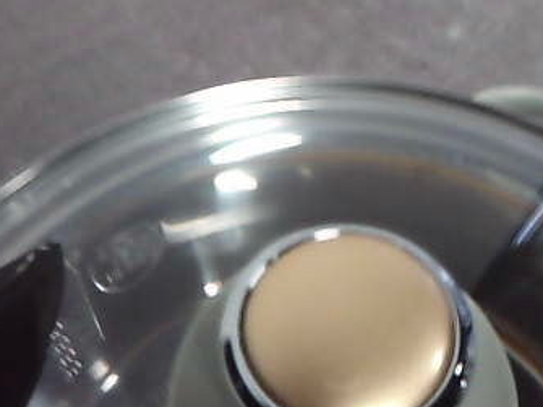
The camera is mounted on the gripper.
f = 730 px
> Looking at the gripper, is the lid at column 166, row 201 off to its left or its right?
That's left.
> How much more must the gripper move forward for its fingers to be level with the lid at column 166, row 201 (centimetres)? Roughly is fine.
It's 9cm.
